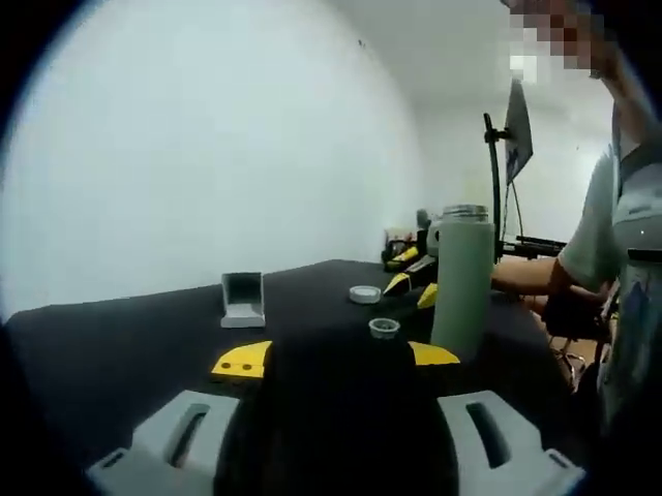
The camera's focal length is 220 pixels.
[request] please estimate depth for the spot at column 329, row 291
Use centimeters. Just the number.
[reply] 47.0
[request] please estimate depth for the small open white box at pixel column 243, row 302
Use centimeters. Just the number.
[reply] 34.2
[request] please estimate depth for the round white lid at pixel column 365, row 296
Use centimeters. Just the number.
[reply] 39.2
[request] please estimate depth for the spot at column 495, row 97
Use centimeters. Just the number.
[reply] 146.6
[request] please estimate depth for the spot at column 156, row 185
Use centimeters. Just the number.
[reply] 35.1
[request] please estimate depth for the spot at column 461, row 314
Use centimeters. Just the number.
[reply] 17.6
